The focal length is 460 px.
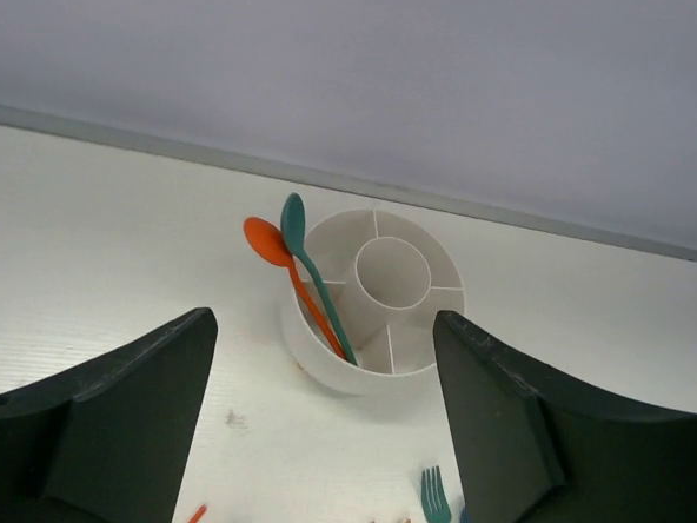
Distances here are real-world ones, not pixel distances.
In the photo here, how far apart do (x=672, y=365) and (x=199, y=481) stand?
53.7cm

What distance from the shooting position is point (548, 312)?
52.8 cm

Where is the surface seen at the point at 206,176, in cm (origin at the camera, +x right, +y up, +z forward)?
(-15.1, 9.1, 48.7)

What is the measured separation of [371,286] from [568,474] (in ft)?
1.038

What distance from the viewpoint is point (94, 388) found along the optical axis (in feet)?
0.268

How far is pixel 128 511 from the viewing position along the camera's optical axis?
0.294ft

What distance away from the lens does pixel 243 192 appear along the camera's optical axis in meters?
0.489

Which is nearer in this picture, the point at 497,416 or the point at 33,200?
the point at 497,416

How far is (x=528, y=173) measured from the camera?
0.547 meters

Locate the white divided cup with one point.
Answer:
[358, 370]

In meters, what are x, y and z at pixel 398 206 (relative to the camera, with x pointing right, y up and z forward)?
(0.058, 0.064, 0.540)

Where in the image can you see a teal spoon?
[297,219]

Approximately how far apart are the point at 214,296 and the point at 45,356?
0.142m

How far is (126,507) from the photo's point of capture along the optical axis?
89mm

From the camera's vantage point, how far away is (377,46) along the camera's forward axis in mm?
406

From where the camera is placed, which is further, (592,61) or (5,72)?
(5,72)

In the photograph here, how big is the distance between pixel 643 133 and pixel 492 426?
51.1 centimetres

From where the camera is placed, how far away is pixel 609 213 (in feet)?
1.998

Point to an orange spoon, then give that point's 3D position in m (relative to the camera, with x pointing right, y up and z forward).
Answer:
(264, 242), at (-0.060, 0.014, 0.327)
